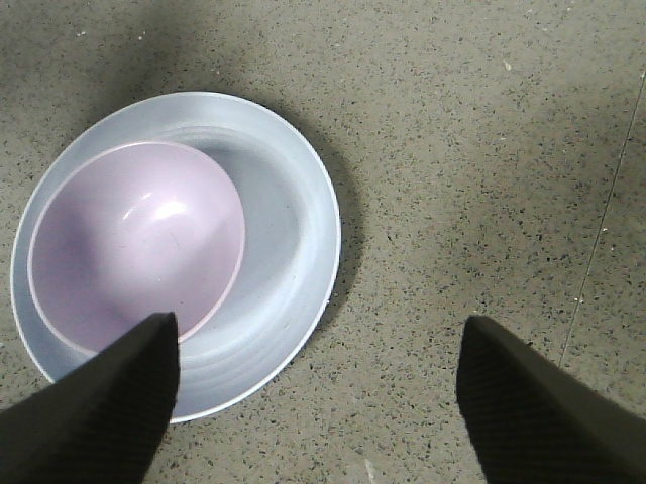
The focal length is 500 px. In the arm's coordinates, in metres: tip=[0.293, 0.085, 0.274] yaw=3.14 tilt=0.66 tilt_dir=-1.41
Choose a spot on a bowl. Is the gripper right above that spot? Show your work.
Bowl: at (137, 237)
Spot straight below the gripper: (359, 360)
Gap right in the picture ≈ -0.155 m
Gap up in the picture ≈ 0.082 m
Picture right, in the arm's axes = (cos(yaw), sin(yaw)) = (cos(3.14), sin(3.14)) = (-1.000, 0.002)
Picture up, in the arm's axes = (-sin(yaw), cos(yaw)) = (-0.002, -1.000)
Move = gap right × picture right + gap up × picture up = -0.155 × (-1.000, 0.002) + 0.082 × (-0.002, -1.000) = (0.155, -0.082) m
Target = tip + move = (0.293, 0.085) + (0.155, -0.082) = (0.448, 0.003) m
Distance to move = √(0.155² + (-0.082)²) = 0.175 m
Lined up (within 0.02 m)? 0.175 ≥ 0.02, so no
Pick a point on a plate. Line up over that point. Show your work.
Plate: at (270, 313)
Spot straight below the gripper: (359, 360)
Gap right in the picture ≈ -0.058 m
Gap up in the picture ≈ 0.029 m
Picture right, in the arm's axes = (cos(yaw), sin(yaw)) = (cos(3.14), sin(3.14)) = (-1.000, 0.002)
Picture up, in the arm's axes = (-sin(yaw), cos(yaw)) = (-0.002, -1.000)
Move = gap right × picture right + gap up × picture up = -0.058 × (-1.000, 0.002) + 0.029 × (-0.002, -1.000) = (0.058, -0.029) m
Target = tip + move = (0.293, 0.085) + (0.058, -0.029) = (0.351, 0.056) m
Distance to move = √(0.058² + (-0.029)²) = 0.065 m
Already lined up (within 0.02 m)? 0.065 ≥ 0.02, so no
